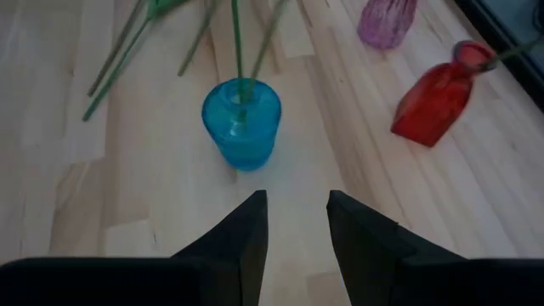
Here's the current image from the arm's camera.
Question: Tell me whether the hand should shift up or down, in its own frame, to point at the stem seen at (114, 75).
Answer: up

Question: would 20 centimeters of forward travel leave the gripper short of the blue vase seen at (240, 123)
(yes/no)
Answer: no

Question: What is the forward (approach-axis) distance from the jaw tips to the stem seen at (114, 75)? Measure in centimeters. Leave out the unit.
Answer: 26.4

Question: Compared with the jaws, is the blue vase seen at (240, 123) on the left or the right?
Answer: left

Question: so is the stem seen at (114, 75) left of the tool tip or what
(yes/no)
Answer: yes

